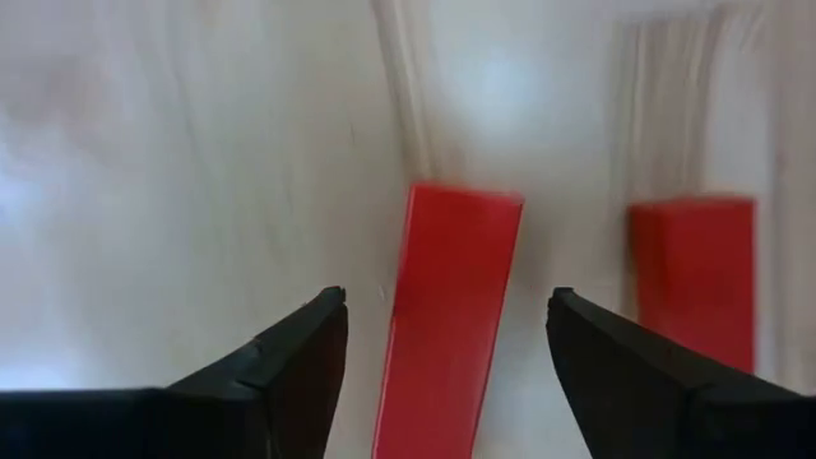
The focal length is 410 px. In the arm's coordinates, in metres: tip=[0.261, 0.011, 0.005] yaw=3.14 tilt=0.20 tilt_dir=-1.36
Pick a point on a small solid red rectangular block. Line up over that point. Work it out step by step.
Small solid red rectangular block: at (460, 222)
Going straight down, the gripper lands at: (449, 305)
Gap right in the image ≈ 0.002 m
Gap up in the image ≈ 0.023 m
Image right, in the arm's axes = (cos(yaw), sin(yaw)) = (cos(3.14), sin(3.14)) = (-1.000, 0.002)
Image up, in the arm's axes = (-sin(yaw), cos(yaw)) = (-0.002, -1.000)
Move = gap right × image right + gap up × image up = 0.002 × (-1.000, 0.002) + 0.023 × (-0.002, -1.000) = (-0.002, -0.023) m
New position = tip + move = (0.261, 0.011) + (-0.002, -0.023) = (0.259, -0.012) m
Distance to move = √((-0.002)² + (-0.023)²) = 0.023 m
Already lined up (within 0.02 m)? 0.023 ≥ 0.02, so no
